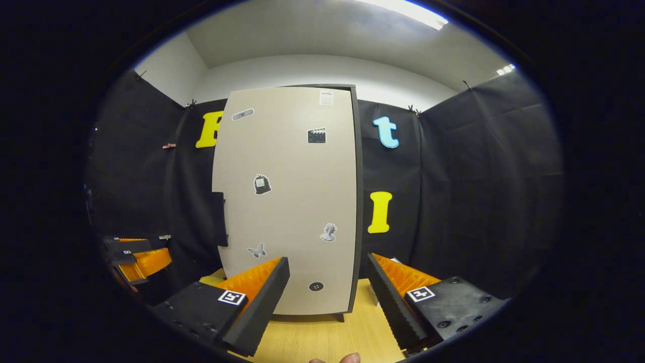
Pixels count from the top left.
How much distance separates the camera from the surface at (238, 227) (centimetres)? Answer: Maybe 32.3 centimetres.
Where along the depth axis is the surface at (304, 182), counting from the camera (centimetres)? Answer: Close to 33.4 centimetres.
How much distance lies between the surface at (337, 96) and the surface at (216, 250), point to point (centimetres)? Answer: About 105.1 centimetres.
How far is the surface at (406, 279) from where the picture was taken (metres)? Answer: Somewhere near 0.085 metres.
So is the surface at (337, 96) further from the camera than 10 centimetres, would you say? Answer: Yep.
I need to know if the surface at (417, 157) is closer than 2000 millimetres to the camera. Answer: Yep.
